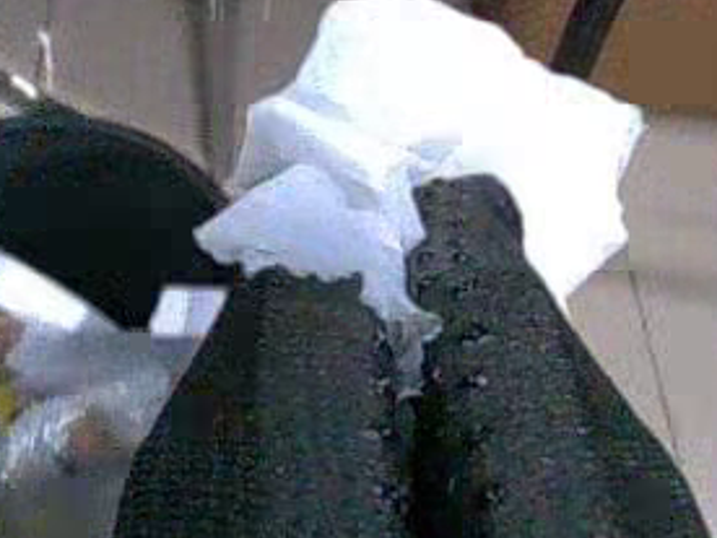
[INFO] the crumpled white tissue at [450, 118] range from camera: 9 centimeters.
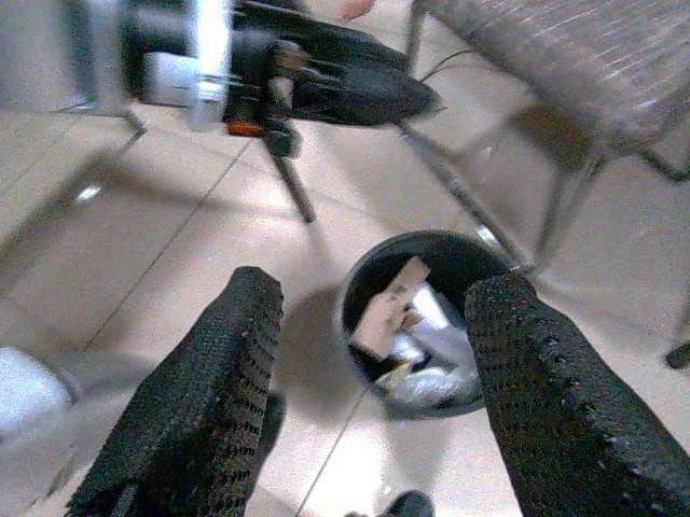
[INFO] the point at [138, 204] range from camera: 97 centimeters.
